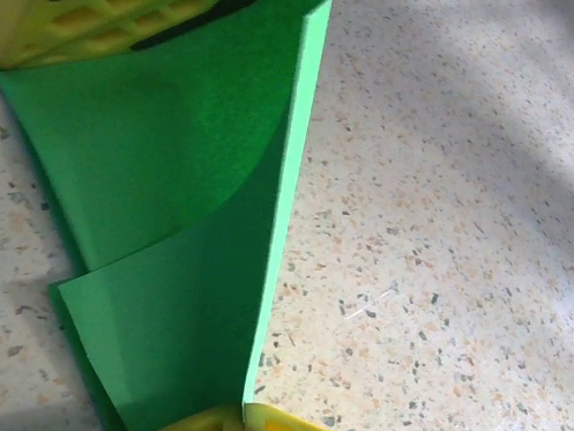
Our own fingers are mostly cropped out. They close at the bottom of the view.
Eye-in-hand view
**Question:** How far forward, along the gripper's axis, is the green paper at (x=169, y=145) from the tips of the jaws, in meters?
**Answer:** Still 0.052 m.

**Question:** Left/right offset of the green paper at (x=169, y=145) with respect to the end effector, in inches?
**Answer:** Probably 0.8 in to the left.

